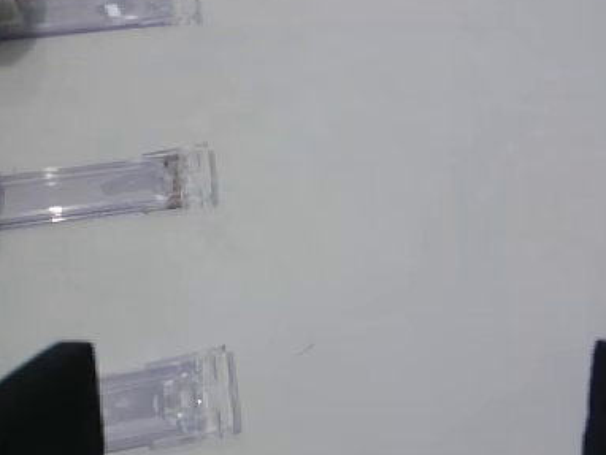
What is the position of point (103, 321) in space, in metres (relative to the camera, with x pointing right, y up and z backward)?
(-0.092, -0.044, -0.367)

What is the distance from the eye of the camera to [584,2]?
1.602 feet

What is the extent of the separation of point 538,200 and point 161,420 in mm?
216

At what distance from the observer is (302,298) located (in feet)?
1.210

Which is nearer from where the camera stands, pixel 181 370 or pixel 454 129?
pixel 181 370

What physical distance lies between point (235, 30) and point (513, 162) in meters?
0.193

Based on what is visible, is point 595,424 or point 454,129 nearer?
point 595,424

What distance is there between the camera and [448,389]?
33.8cm

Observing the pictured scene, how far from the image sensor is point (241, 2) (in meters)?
0.504

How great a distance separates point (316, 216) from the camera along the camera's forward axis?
39.8cm

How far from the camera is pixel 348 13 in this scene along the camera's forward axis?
1.618 feet

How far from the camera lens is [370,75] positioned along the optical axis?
459 mm

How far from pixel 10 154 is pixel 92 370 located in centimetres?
34.2

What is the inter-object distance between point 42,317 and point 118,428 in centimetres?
7.0

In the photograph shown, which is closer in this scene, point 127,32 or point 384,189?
point 384,189

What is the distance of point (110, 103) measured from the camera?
45.3cm

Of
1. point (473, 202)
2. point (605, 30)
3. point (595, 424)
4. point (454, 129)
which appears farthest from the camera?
point (605, 30)

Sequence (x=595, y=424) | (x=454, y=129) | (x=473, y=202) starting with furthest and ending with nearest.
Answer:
(x=454, y=129), (x=473, y=202), (x=595, y=424)

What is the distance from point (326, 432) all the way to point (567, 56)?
275mm

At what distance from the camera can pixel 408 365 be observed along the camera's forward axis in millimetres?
345

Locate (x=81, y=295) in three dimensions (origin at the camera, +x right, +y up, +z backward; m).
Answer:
(-0.105, -0.033, -0.376)

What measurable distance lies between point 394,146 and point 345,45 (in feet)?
0.289

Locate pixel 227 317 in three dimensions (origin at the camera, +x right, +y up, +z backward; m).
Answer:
(-0.035, -0.042, -0.364)
